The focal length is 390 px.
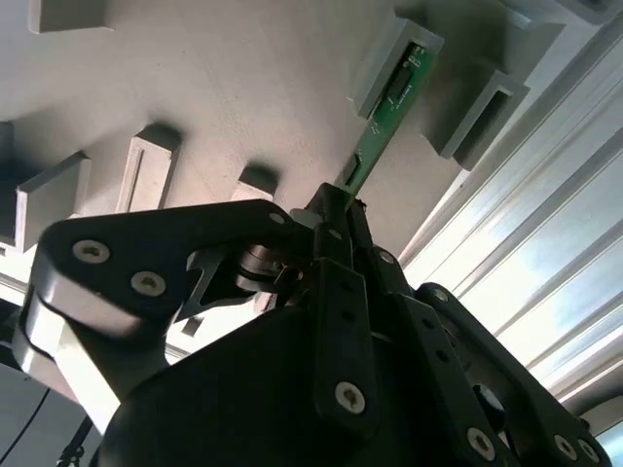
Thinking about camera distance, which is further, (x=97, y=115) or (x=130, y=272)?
(x=97, y=115)

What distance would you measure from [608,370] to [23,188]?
0.338 metres

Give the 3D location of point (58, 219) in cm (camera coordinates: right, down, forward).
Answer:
(-11.8, -0.5, 18.0)

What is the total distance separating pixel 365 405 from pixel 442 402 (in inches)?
0.67

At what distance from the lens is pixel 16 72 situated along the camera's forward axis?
0.529ft

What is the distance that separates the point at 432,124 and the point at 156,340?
0.139 metres

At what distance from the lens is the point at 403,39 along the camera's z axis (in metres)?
0.131

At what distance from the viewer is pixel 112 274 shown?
0.072m

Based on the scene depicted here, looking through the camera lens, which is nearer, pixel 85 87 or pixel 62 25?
pixel 62 25

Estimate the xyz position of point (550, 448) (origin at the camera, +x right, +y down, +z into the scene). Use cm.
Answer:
(5.1, 4.6, 8.1)

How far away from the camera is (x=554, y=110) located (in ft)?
0.541

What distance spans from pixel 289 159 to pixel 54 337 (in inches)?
4.77

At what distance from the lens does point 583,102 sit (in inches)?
6.40

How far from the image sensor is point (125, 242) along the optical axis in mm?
80

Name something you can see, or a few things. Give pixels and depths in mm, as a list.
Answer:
- grey fixture plate [243,88]: 160 mm
- slotted grey block [384,48]: 142 mm

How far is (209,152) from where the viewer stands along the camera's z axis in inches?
6.88

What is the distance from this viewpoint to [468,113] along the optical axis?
140mm

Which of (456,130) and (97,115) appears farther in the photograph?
(97,115)
